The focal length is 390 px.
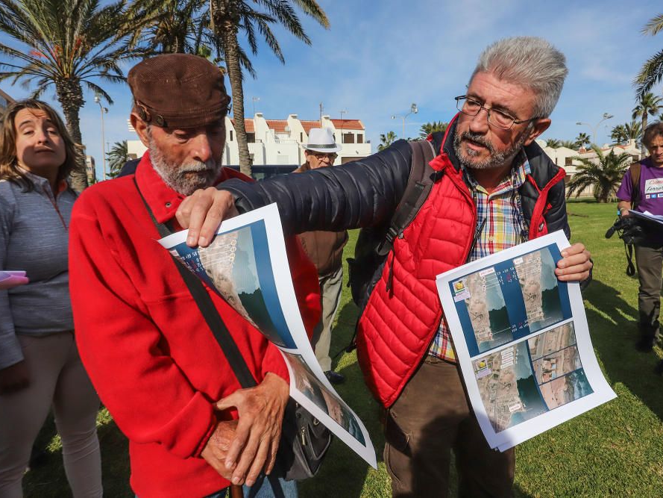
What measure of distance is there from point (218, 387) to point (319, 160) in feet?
11.3

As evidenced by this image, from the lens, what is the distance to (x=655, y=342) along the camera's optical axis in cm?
468

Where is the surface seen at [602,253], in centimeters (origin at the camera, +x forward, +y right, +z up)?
(1016, 681, -11)

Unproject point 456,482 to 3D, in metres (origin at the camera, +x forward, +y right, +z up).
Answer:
(2.73, 0.86, -1.60)

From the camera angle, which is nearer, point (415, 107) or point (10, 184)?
point (10, 184)

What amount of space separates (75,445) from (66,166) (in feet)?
4.92

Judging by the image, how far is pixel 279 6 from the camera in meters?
13.2

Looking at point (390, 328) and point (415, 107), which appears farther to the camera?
point (415, 107)

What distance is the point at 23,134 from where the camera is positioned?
1.94 m

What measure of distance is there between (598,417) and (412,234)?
122 inches

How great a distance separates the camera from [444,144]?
148 cm

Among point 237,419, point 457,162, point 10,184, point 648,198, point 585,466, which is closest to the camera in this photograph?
point 237,419

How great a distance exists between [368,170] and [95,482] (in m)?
2.16

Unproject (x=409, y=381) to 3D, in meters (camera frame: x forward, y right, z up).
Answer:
(1.63, 0.32, -0.54)

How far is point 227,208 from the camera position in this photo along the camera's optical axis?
3.06 feet

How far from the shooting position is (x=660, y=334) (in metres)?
4.93

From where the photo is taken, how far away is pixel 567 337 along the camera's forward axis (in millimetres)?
1507

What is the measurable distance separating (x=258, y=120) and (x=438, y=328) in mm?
48526

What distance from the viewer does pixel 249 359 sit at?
1.24 m

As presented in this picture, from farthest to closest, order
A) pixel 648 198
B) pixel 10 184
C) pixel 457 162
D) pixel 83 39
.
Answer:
1. pixel 83 39
2. pixel 648 198
3. pixel 10 184
4. pixel 457 162

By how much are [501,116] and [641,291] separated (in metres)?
4.43

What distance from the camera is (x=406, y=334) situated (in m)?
1.51

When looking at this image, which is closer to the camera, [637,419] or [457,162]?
[457,162]
